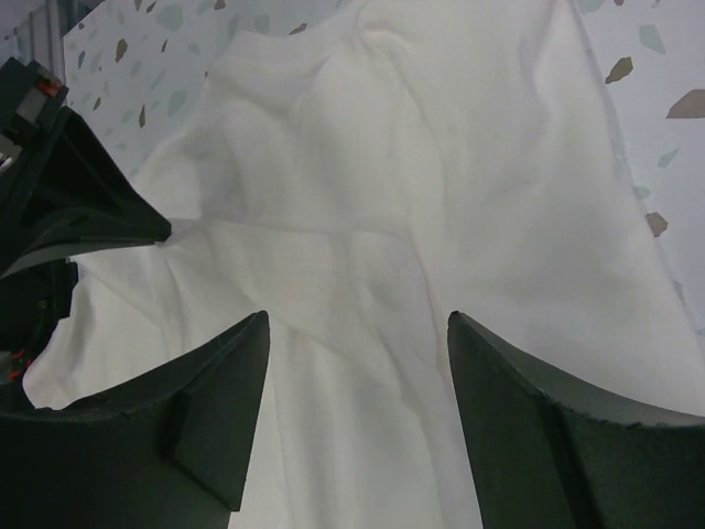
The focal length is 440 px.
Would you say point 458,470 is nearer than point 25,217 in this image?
No

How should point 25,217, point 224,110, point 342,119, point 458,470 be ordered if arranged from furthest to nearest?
point 224,110 > point 342,119 > point 458,470 > point 25,217

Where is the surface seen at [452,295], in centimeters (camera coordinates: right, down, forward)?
(4.3, 1.2, 20.5)

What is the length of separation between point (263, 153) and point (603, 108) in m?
0.184

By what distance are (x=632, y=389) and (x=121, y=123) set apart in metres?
0.382

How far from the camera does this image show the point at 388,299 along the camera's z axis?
220mm

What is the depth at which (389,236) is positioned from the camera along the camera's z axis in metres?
0.223

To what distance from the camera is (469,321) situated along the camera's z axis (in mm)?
133

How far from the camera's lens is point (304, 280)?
9.64 inches

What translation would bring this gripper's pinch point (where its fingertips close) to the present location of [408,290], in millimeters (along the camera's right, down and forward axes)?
(25, -8, 66)

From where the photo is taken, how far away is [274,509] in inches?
9.52

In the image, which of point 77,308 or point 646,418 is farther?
point 77,308

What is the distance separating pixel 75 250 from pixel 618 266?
0.787 feet

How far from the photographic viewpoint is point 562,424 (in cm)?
6.5

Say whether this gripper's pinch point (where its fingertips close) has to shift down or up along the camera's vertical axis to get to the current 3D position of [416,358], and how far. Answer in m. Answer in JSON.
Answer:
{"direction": "down", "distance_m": 0.024}

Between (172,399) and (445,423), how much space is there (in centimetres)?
15.2

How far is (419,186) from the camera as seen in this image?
217mm

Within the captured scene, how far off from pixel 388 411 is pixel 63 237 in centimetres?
16.7

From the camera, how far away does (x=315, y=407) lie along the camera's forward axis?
0.769 ft

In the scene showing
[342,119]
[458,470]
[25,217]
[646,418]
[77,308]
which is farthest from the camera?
[77,308]

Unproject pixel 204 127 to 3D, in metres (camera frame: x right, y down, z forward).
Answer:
(-0.107, -0.098, 0.293)

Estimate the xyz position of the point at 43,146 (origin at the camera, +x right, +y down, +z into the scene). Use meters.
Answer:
(-0.129, -0.051, 0.173)

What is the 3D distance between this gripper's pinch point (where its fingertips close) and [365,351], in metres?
0.078

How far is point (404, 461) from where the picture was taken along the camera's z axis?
209mm

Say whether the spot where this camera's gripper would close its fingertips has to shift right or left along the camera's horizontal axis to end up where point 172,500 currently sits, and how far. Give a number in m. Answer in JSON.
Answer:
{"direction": "left", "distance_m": 0.031}

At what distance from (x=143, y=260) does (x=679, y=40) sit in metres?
0.319

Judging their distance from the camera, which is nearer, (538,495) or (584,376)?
(538,495)
